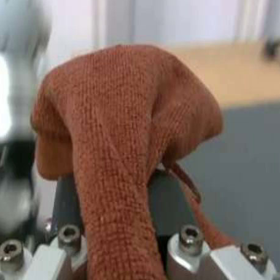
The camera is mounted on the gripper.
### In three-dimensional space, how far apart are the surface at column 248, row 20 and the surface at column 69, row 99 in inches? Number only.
47.7

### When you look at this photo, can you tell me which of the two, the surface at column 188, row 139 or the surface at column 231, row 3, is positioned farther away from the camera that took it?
surface at column 231, row 3

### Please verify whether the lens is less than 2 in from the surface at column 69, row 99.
Nope.

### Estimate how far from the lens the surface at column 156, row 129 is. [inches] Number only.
5.4

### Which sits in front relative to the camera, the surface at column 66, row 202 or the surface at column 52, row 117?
surface at column 66, row 202

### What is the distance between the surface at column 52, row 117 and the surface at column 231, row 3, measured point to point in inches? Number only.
46.7

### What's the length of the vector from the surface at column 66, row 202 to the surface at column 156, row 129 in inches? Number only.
1.9

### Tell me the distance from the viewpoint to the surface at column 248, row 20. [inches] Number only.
47.9

